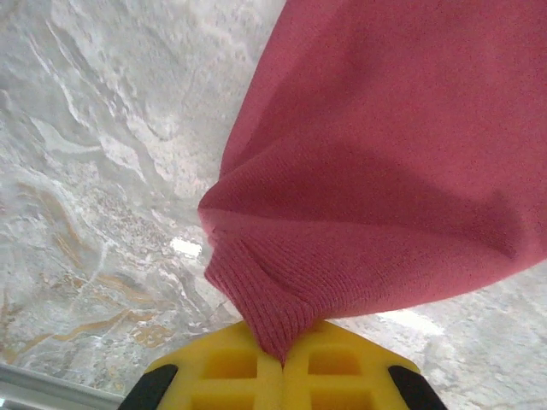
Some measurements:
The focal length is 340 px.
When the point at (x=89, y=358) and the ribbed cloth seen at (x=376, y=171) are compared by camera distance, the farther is the point at (x=89, y=358).
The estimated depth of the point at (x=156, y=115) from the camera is 17.6 cm.
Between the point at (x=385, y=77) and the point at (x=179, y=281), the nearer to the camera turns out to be the point at (x=385, y=77).
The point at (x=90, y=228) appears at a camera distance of 19.2 cm.
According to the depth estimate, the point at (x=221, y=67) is 17.0 cm from the camera.
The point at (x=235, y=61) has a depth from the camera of 16.9 cm.
